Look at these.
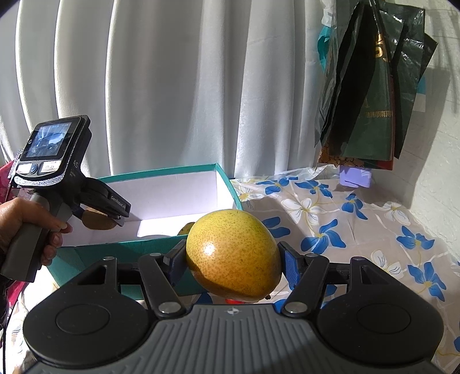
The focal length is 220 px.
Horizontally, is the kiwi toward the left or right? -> left
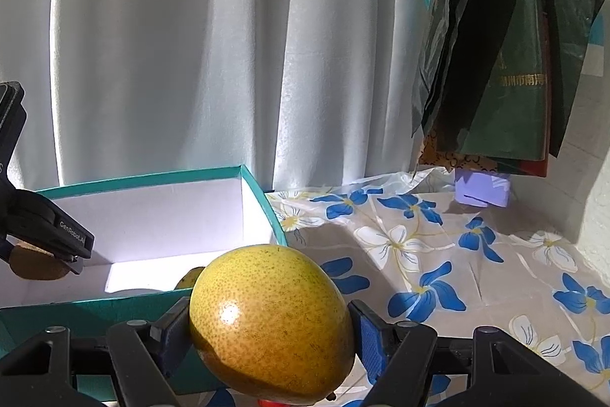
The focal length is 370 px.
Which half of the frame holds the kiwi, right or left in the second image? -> left
